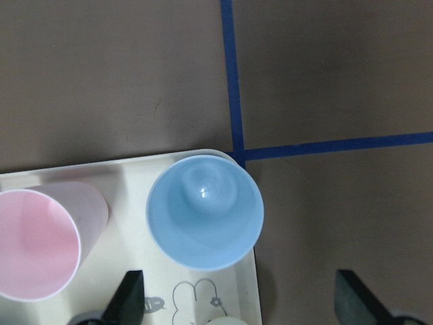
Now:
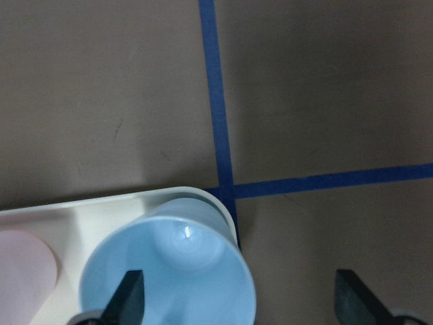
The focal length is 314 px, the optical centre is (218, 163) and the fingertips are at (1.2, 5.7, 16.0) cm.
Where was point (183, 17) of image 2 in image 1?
[208, 20]
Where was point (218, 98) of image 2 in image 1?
[234, 83]
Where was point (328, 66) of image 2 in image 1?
[316, 60]
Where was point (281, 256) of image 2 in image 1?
[280, 205]
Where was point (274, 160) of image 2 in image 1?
[274, 131]
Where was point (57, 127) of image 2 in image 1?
[110, 103]
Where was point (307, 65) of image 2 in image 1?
[300, 59]
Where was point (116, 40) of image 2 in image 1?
[157, 37]
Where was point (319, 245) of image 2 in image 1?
[309, 197]
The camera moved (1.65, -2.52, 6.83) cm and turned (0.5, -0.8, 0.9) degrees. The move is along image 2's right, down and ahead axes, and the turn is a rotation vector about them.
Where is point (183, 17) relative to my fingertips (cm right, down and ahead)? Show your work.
In image 1: (208, 20)
Lens distortion: small
Without the rotation = (208, 20) rotated by (-0.5, 0.8, -0.9) degrees = (210, 23)
Shift in x = 210 - 183 = 27 px
Pixels from centre = 210 - 218 = -8 px
Depth = (focal length · move right - pixels from centre · move ahead) / shift = (314 · 1.65 - (-8) · 6.83) / 27 = (518.1 - (-54.64)) / 27 = 572.74 / 27 = 21.2 cm
Right of the camera = (x - centre x) · depth / focal length = (183 - 218) · 21.2 / 314 = -2.4 cm
Down from the camera = (y - centre y) · depth / focal length = (17 - 163) · 21.2 / 314 = -9.9 cm
From the fingertips = (right, down, depth) - fingertips = (-2.4, -9.9, 21.2) - (1.2, 5.7, 16.0) = (-3.6, -15.6, 5.2) cm
Between the fingers? no
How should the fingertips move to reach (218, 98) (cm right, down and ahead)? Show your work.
In image 1: (234, 83)
Lens distortion: small
Without the rotation = (234, 83) rotated by (-0.5, 0.8, -0.9) degrees = (237, 86)
Shift in x = 237 - 218 = 19 px
Pixels from centre = 237 - 218 = 19 px
Depth = (focal length · move right - pixels from centre · move ahead) / shift = (314 · 1.65 - 19 · 6.83) / 19 = (518.1 - 129.77) / 19 = 388.33 / 19 = 20.4 cm
Right of the camera = (x - centre x) · depth / focal length = (218 - 218) · 20.4 / 314 = 0.0 cm
Down from the camera = (y - centre y) · depth / focal length = (98 - 163) · 20.4 / 314 = -4.2 cm
From the fingertips = (right, down, depth) - fingertips = (0.0, -4.2, 20.4) - (1.2, 5.7, 16.0) = (-1.2, -9.9, 4.4) cm
Between the fingers? no
